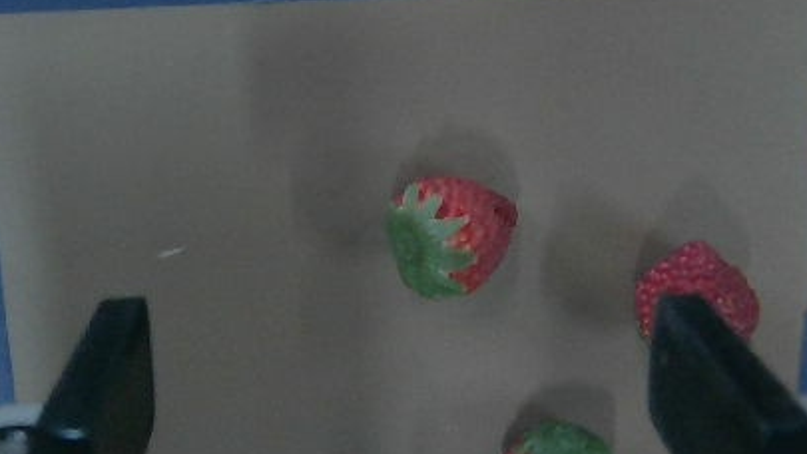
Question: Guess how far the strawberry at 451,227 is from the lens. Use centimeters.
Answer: 23.1 centimeters

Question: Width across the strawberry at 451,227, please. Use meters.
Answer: 0.030 meters

